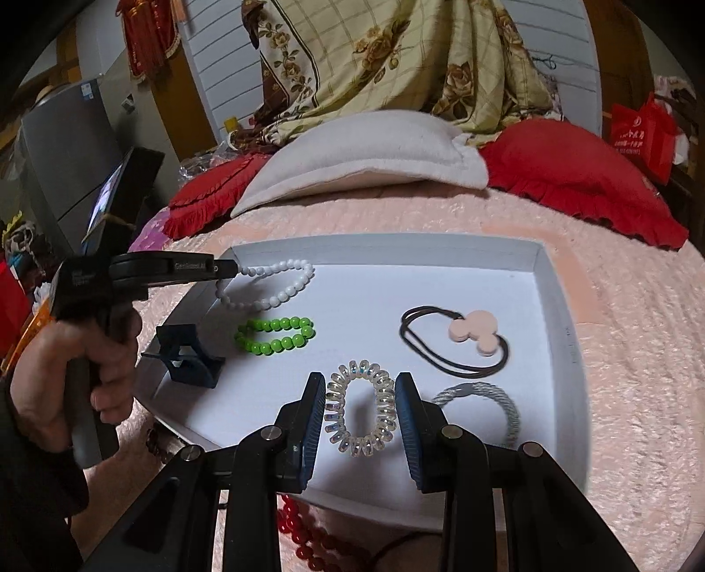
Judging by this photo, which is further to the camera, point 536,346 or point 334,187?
point 334,187

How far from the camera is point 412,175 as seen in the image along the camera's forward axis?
31.2 cm

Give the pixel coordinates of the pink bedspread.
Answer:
(626, 352)

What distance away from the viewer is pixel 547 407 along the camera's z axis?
0.128m

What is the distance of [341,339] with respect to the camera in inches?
7.99

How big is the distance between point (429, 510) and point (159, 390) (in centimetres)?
24.9

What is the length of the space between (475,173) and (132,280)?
0.358 metres

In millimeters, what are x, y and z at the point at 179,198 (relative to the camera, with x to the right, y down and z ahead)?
(-406, -264, 492)

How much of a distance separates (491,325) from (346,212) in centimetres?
25.9

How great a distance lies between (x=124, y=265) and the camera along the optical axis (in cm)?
10.8

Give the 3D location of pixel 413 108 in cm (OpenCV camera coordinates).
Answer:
(18.2, -62.9, 65.1)

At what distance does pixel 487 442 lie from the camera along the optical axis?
126 mm

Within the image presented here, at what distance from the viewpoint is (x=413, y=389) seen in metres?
0.104

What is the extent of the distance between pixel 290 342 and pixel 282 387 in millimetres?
36

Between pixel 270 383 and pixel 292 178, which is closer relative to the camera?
pixel 270 383

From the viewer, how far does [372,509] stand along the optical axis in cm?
11.2

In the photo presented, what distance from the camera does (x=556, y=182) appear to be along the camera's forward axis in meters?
0.267

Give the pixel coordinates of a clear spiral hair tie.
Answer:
(360, 407)

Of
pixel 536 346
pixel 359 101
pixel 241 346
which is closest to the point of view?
pixel 536 346
